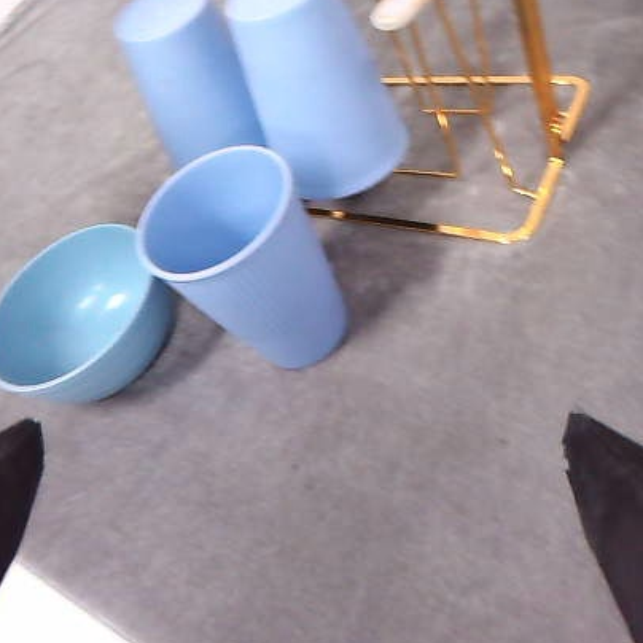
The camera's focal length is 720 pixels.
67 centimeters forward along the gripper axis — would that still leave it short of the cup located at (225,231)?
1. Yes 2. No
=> 2
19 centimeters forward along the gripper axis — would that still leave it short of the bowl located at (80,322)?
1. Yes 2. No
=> 1
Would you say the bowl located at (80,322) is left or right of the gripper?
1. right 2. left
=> 2
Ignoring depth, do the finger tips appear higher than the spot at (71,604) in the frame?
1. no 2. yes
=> 2
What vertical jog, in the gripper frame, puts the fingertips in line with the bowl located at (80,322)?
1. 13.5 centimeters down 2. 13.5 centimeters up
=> 1
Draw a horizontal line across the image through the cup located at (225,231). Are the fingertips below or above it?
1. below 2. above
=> 1
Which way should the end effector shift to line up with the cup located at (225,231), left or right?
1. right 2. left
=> 2
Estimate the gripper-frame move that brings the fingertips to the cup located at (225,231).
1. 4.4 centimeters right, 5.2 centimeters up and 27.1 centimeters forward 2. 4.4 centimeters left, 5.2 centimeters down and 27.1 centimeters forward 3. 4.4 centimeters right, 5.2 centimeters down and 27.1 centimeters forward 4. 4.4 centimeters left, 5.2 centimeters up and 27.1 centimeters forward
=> 2
